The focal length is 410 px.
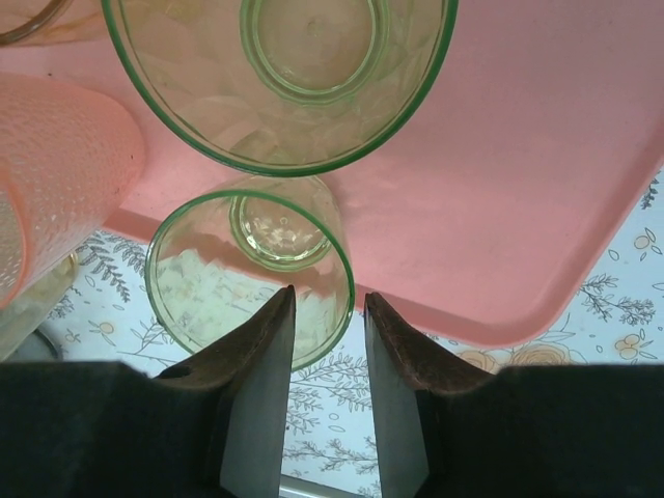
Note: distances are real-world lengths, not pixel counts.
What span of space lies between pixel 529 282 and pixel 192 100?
18.8cm

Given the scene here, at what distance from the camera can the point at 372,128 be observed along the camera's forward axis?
0.353ft

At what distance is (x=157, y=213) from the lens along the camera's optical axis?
0.216 metres

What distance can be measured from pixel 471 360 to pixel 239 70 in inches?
8.06

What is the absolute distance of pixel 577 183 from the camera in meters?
0.195

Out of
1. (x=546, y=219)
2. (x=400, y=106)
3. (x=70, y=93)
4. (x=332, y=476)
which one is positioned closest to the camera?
(x=400, y=106)

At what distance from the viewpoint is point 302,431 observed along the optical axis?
28.0 cm

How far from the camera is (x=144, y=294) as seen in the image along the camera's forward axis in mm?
241

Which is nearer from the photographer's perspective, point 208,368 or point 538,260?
point 208,368

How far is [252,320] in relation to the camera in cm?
11.1

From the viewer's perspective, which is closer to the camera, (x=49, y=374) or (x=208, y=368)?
(x=49, y=374)

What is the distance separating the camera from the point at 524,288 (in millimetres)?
220

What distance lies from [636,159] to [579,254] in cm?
5.1

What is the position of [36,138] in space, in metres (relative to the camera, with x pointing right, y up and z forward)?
(-0.090, 0.033, 0.123)

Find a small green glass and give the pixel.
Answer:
(249, 275)

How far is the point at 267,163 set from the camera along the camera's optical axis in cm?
11.1

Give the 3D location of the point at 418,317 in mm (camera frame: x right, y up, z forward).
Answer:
(47, -40, 229)

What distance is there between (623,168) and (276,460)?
197 mm
